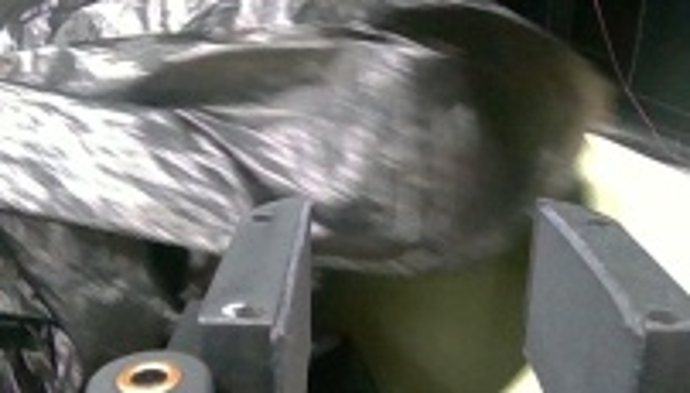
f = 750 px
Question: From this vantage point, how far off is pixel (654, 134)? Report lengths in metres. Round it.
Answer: 1.7 m

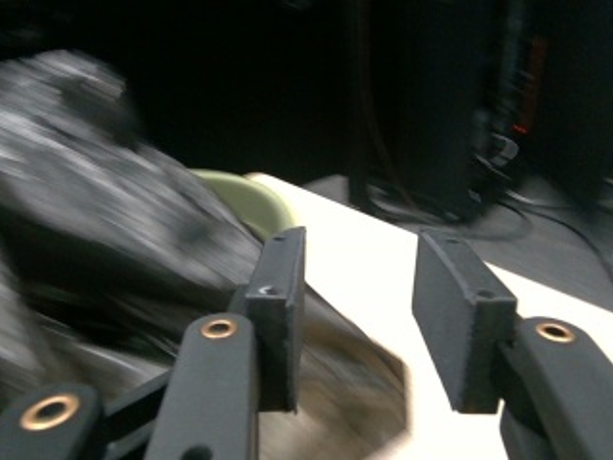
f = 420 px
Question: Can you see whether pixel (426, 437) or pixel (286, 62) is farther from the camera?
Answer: pixel (286, 62)

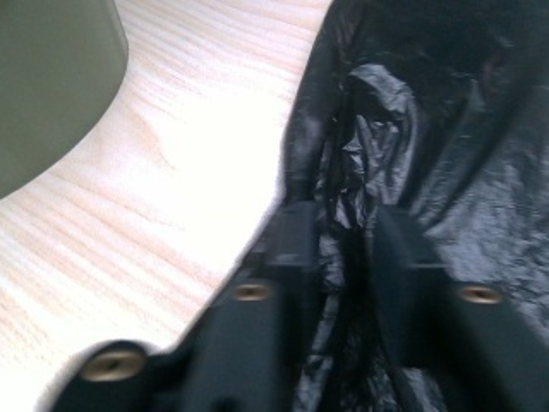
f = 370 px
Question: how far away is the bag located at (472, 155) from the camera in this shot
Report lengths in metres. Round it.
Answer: 0.1 m

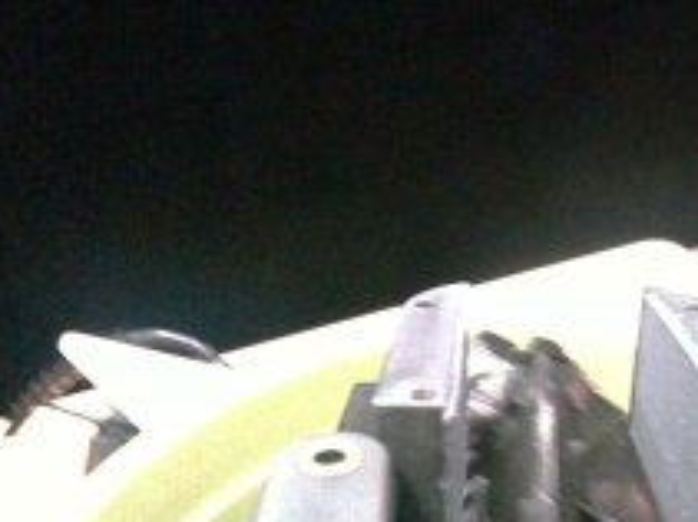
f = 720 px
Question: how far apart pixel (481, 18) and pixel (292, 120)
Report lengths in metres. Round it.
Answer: 0.3 m

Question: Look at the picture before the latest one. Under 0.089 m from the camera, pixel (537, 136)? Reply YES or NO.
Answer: NO

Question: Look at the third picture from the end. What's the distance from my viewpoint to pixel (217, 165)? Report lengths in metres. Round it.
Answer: 1.4 m

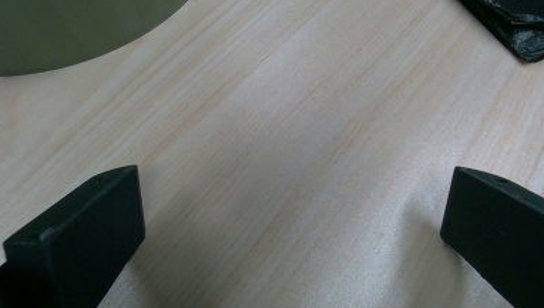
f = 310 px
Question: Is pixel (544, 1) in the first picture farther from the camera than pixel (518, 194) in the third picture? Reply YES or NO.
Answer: YES

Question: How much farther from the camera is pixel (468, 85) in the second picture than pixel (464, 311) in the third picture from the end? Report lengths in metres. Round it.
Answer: 1.4 m

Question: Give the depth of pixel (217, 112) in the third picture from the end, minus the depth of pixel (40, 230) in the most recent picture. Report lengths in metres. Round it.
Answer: 0.1 m

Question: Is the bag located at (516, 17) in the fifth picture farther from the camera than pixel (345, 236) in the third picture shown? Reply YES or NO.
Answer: YES

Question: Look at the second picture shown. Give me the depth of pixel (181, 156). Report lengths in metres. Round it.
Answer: 1.4 m

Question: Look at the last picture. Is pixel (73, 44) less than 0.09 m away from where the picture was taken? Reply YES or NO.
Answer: NO

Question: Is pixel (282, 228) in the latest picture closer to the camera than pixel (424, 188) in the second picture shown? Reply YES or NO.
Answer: YES

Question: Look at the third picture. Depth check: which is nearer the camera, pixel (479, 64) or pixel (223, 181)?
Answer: pixel (223, 181)

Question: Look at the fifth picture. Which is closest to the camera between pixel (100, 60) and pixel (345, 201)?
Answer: pixel (345, 201)

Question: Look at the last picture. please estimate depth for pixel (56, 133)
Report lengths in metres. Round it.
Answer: 0.1 m

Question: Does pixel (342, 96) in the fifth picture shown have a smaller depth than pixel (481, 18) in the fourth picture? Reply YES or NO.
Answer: YES

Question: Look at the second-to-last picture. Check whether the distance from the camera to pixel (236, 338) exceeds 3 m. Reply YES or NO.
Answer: NO

